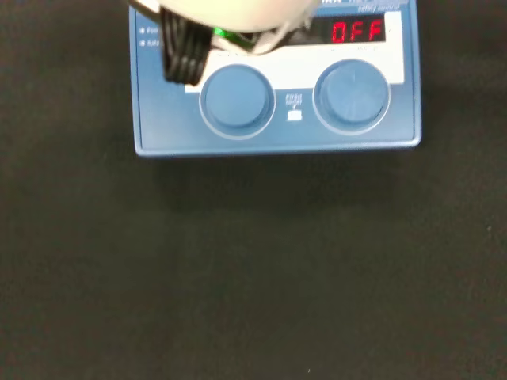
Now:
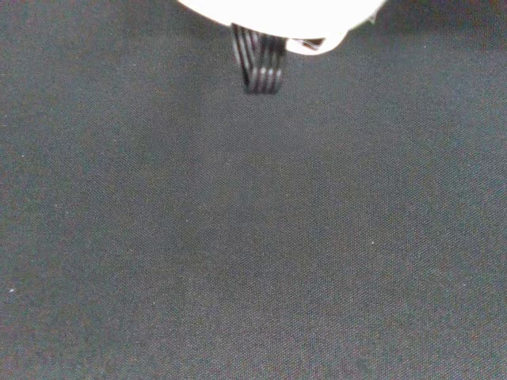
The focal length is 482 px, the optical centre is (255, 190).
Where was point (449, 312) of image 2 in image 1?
out of view
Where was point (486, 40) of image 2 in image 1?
[383, 209]
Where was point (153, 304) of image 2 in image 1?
out of view
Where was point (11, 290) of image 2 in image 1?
out of view
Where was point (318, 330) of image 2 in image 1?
out of view
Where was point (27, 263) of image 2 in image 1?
out of view
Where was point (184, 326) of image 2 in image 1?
out of view
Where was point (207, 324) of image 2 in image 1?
out of view
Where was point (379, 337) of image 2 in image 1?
out of view
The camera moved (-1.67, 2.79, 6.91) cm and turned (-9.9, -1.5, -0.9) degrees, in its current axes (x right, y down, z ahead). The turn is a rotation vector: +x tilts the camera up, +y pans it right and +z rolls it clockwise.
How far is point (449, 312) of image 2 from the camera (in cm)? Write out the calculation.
Match in image 1: out of view, so can't triangulate
Depth ≈ 19.0 cm
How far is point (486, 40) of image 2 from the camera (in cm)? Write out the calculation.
Match in image 1: (383, 209)
Lens distortion: small
Corrected for the turn = (383, 209) rotated by (9.9, 1.5, 0.9) degrees = (398, 127)
Disparity in x = 398 - 486 = -88 px
Pixels from centre = 398 - 255 = 143 px
Depth = (focal length · move right - pixels from centre · move ahead) / disparity = (482 · (-1.67) - 143 · 6.91) / (-88) = (-804.94 - 988.13) / (-88) = -1793.07 / (-88) = 20.4 cm
